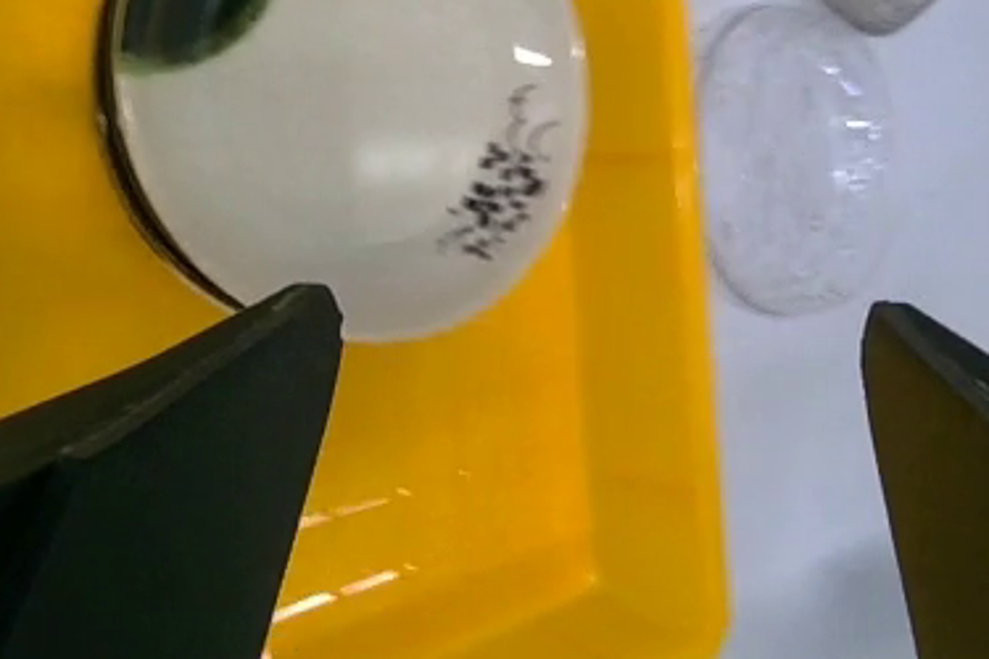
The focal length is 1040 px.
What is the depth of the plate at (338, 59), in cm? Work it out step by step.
Actual size ~ 15.1 cm
Edges: (109, 5), (583, 142)
Apparent size = sqrt((583 - 109)**2 + (142 - 5)**2) = 493 px
Distance from the camera = focal length * actual size / apparent size = 1040 * 15.1 / 493 = 31.9 cm
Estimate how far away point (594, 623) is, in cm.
38.3
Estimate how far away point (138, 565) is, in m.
0.094
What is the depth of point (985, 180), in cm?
62.9
